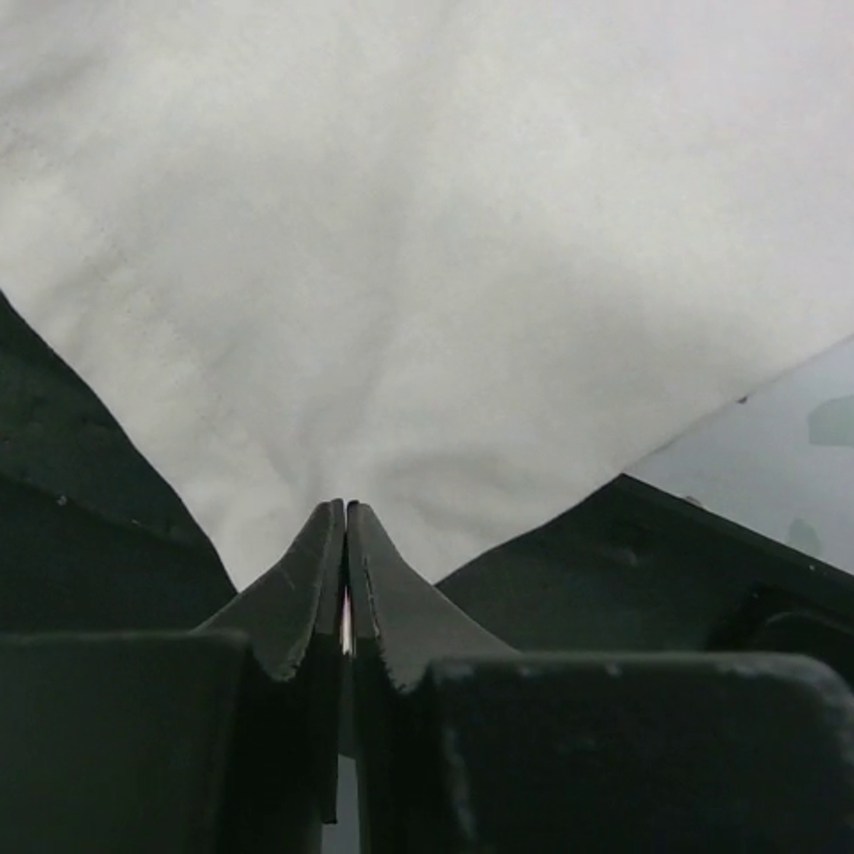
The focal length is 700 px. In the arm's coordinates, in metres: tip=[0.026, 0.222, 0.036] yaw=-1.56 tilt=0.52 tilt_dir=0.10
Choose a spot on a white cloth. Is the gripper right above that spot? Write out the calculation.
White cloth: pixel (422, 258)
Going straight down, the gripper lands at: (352, 475)
Offset right in the picture ~ 0.016 m
Offset up in the picture ~ 0.052 m
Picture right, in the arm's axes = (cos(yaw), sin(yaw)) = (cos(-1.56), sin(-1.56)) = (0.011, -1.000)
Picture up, in the arm's axes = (-sin(yaw), cos(yaw)) = (1.000, 0.011)
Move = offset right * picture right + offset up * picture up = 0.016 * (0.011, -1.000) + 0.052 * (1.000, 0.011) = (0.052, -0.015) m
New position = tip + move = (0.026, 0.222) + (0.052, -0.015) = (0.078, 0.207) m
Length of the move = sqrt(0.052**2 + (-0.015)**2) = 0.054 m
Lined up (within 0.02 m)? 0.054 >= 0.02, so no
